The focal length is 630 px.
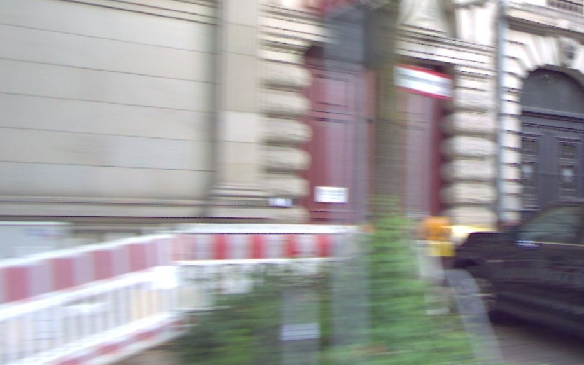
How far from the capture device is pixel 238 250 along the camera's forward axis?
6.75 meters

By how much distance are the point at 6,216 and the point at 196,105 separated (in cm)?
271

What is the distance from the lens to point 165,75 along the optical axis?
914 centimetres

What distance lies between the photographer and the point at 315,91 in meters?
10.3

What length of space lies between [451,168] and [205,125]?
14.0ft

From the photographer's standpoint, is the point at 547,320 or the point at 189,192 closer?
the point at 547,320

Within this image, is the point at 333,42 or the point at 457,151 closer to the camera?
the point at 333,42

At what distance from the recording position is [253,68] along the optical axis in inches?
371

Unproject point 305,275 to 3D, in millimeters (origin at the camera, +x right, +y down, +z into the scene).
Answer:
(155, 965, 6800)

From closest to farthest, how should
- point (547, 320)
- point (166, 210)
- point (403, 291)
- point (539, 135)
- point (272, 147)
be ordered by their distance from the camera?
1. point (403, 291)
2. point (547, 320)
3. point (166, 210)
4. point (272, 147)
5. point (539, 135)

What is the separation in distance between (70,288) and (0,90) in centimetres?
407

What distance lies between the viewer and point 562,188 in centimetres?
1236

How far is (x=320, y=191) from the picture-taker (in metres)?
10.3

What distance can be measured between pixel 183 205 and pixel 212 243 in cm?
248

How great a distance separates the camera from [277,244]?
6973 millimetres

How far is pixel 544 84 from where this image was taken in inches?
542

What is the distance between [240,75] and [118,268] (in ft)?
13.8

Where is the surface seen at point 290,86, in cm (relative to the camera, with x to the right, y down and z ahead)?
(0, -138, 969)

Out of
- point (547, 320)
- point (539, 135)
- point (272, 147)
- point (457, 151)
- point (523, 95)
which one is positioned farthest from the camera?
point (523, 95)

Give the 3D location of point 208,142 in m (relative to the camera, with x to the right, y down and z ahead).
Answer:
(-1.15, -0.54, 9.35)

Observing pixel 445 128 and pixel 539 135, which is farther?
pixel 539 135

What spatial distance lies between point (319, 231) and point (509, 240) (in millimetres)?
2188

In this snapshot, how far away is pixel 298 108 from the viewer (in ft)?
32.5
